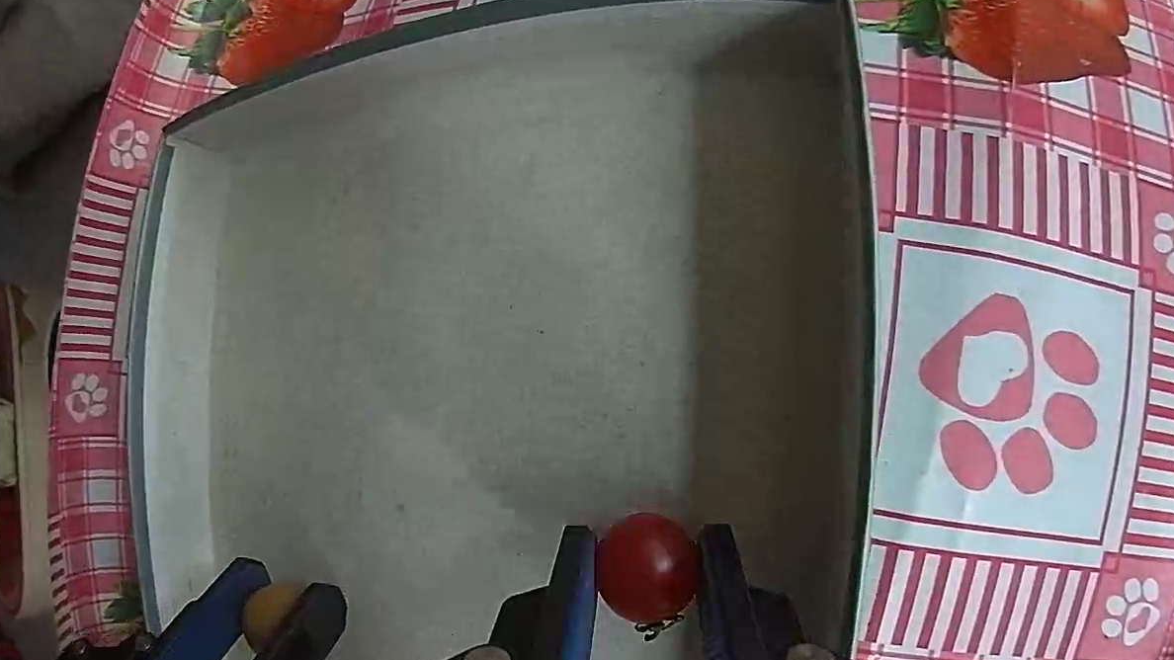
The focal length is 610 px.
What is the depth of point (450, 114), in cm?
15.2
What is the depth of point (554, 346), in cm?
14.4
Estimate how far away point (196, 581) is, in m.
0.17
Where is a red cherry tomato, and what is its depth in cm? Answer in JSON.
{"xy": [648, 569], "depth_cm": 11.5}
